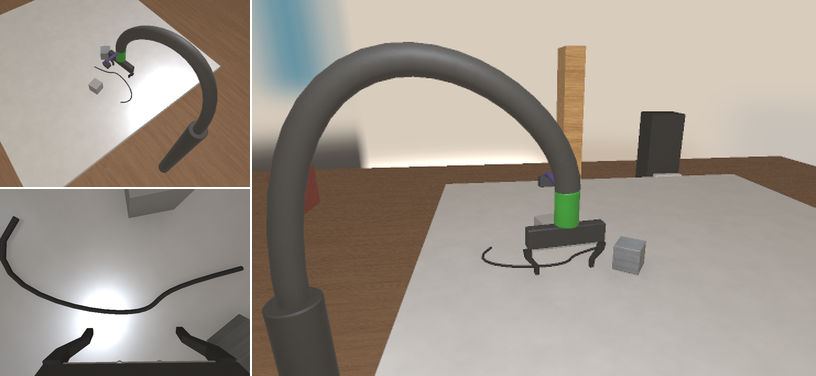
the surface at (148, 335) depth value: 171 mm
depth order the surface at (58, 193) vs the surface at (104, 373) - farther: The surface at (58, 193)
the surface at (75, 308)–the surface at (148, 335) distance: 103 mm
the surface at (172, 317) distance from viewpoint: 165 mm
measured distance the surface at (136, 342) to the surface at (104, 373): 87 mm
